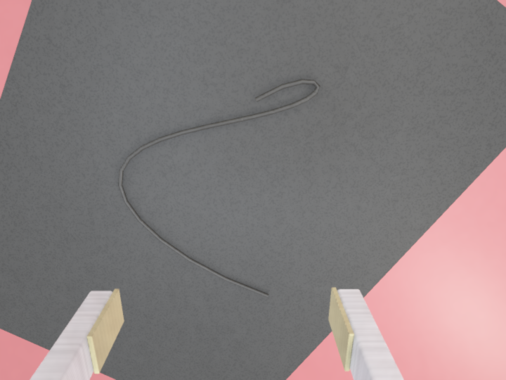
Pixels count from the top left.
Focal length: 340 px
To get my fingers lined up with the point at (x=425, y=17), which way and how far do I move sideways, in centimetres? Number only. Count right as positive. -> 14.5
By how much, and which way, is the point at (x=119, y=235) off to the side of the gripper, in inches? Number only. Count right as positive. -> -4.6
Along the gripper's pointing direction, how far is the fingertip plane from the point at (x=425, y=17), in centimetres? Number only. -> 15.7
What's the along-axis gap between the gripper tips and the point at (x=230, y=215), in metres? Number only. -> 0.170
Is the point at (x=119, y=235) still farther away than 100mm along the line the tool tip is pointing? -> Yes.
